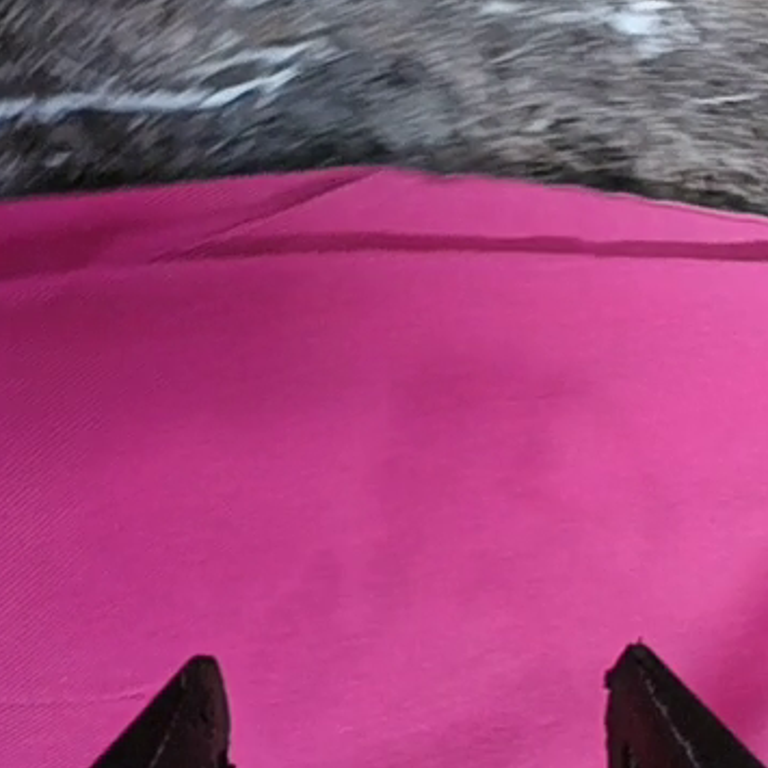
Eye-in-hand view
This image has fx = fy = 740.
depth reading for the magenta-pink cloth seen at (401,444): 192 millimeters
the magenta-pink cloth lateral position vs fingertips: left 4 millimeters
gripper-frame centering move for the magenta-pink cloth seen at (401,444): left 4 millimeters / down 27 millimeters
